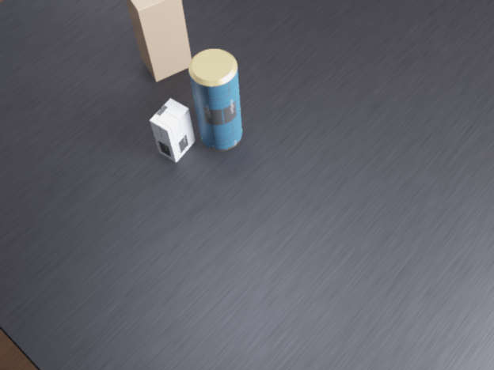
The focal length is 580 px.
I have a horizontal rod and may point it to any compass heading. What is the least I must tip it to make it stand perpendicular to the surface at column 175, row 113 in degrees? 90 deg
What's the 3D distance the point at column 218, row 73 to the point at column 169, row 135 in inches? 4 inches
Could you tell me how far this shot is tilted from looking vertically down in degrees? 30 deg
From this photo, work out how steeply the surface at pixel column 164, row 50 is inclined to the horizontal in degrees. 90 deg
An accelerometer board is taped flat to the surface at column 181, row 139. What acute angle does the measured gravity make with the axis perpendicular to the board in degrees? 90 deg
